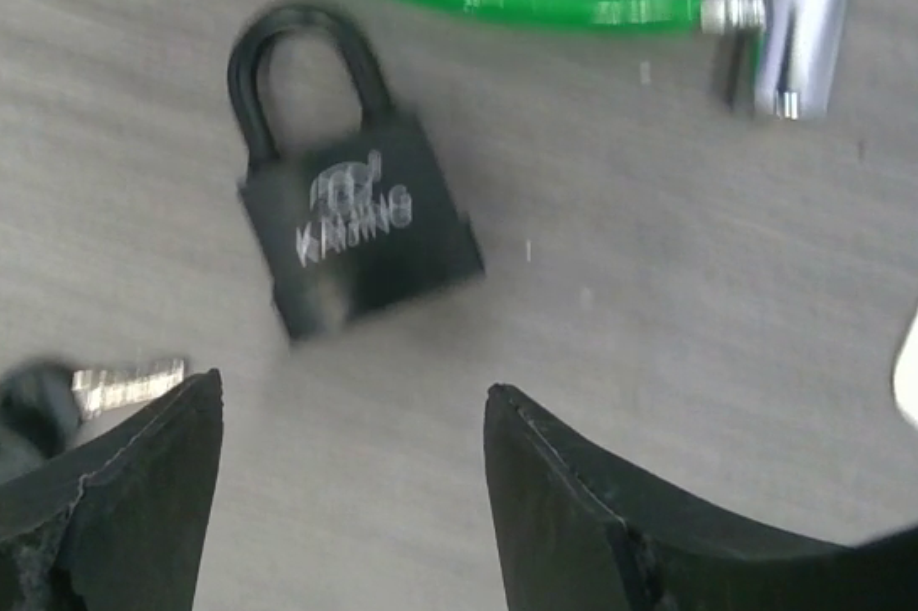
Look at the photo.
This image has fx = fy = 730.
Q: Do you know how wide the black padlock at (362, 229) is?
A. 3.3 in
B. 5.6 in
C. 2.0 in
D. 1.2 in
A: C
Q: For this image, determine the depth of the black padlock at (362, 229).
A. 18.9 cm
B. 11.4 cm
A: A
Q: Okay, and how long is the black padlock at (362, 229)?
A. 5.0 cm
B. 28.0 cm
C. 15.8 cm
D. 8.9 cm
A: D
